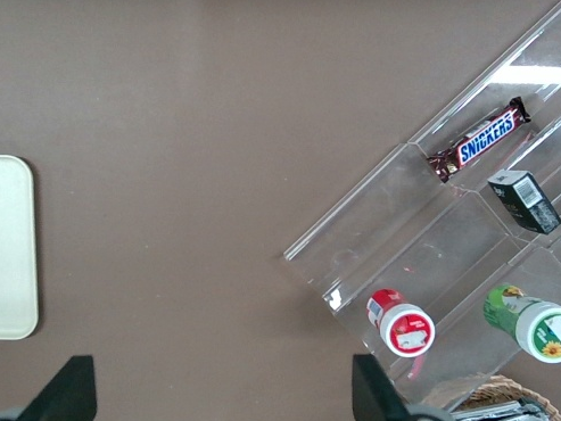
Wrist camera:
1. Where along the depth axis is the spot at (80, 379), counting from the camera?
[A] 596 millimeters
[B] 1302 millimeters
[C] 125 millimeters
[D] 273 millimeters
[C] 125 millimeters
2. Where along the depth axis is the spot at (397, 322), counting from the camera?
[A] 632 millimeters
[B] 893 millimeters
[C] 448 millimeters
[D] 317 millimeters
[C] 448 millimeters
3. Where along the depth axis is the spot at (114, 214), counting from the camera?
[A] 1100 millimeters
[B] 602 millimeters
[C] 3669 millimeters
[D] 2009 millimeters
[B] 602 millimeters
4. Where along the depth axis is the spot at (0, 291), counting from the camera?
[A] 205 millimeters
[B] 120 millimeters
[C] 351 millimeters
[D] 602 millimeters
[D] 602 millimeters
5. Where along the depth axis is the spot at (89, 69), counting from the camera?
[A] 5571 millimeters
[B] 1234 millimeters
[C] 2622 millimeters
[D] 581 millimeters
[D] 581 millimeters
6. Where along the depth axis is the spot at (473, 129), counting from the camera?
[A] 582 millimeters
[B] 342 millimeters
[A] 582 millimeters
